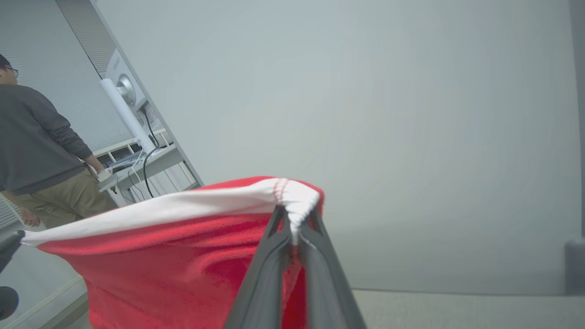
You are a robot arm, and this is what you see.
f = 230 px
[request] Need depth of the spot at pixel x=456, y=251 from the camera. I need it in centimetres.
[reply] That's 47.3 centimetres.
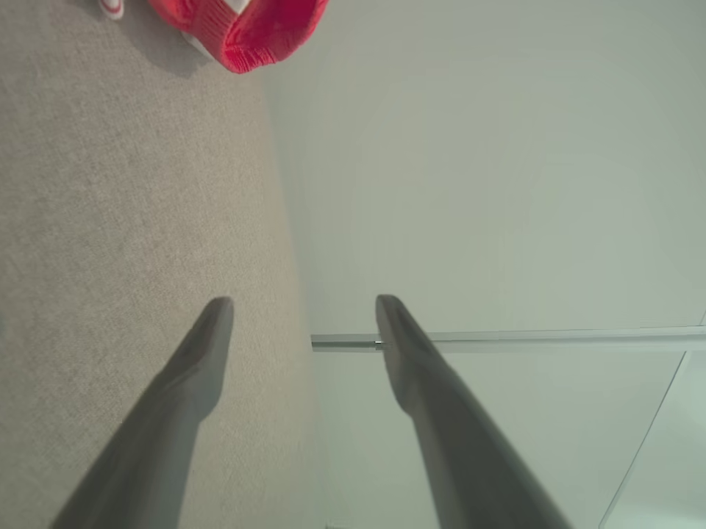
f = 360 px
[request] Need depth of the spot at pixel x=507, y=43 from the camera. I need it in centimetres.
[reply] That's 64.1 centimetres.
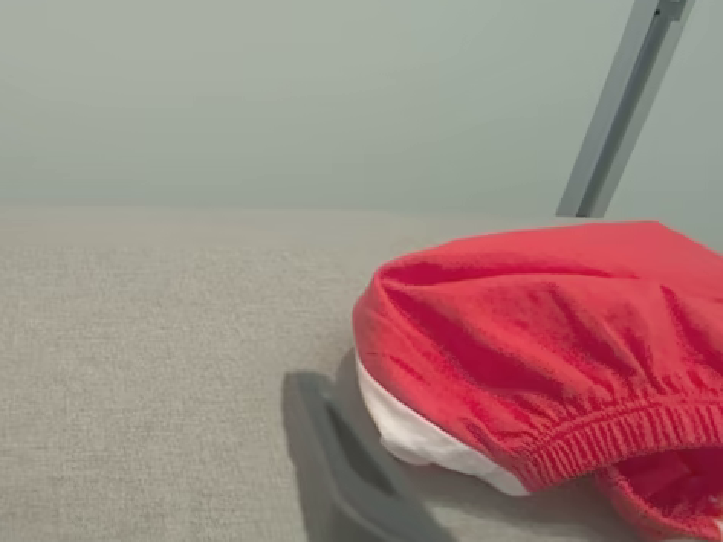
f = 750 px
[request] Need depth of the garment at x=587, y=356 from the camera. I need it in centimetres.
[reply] That's 27.1 centimetres.
